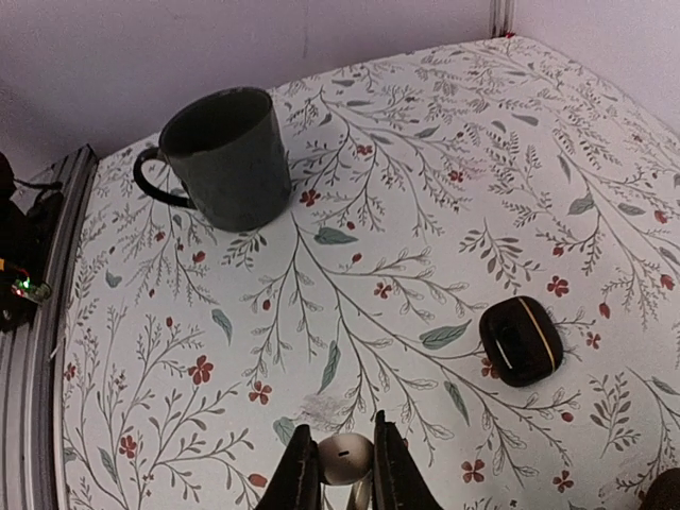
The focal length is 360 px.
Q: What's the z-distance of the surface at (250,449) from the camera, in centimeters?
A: 18.5
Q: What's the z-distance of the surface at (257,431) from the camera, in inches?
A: 7.6
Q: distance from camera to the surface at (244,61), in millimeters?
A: 469
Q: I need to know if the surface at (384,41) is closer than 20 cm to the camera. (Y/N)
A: N.
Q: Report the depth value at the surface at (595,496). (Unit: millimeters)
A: 136
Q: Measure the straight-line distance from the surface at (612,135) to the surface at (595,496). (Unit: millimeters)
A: 356
